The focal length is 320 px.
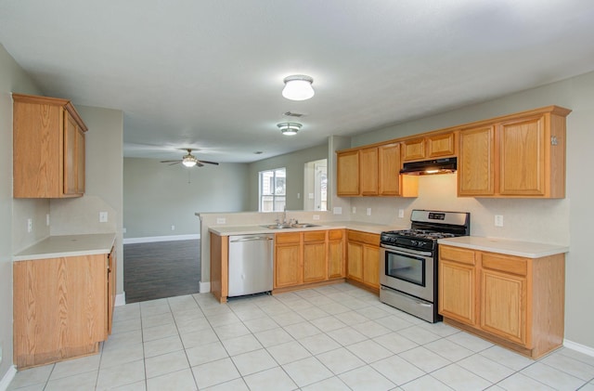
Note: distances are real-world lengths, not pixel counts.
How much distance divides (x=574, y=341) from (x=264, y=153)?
21.4 feet

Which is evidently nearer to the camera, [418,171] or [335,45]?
[335,45]

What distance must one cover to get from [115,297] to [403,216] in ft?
12.6

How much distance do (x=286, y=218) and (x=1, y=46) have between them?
3592 mm

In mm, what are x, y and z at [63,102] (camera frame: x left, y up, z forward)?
(1889, 751, 2553)

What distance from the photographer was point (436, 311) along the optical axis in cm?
330

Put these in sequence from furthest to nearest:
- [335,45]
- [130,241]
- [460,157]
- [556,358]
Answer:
[130,241]
[460,157]
[556,358]
[335,45]

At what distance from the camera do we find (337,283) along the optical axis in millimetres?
4754

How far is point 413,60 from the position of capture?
2447 mm

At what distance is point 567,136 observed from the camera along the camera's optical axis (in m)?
2.80

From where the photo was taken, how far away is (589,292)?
105 inches

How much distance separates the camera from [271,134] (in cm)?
541

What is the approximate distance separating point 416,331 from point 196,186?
7.80 meters

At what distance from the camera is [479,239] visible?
3.31 metres

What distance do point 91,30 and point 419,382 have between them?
325cm

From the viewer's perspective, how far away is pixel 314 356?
8.62ft

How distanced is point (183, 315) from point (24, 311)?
1.46 m

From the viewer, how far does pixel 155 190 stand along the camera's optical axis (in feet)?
29.2

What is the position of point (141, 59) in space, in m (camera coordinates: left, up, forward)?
(1.21, 1.05, 2.45)

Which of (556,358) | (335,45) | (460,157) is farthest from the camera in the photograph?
(460,157)

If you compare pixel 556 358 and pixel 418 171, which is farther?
pixel 418 171

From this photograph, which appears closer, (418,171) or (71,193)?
(71,193)

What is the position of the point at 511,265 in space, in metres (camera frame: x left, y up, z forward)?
(-1.82, -0.59, 2.67)
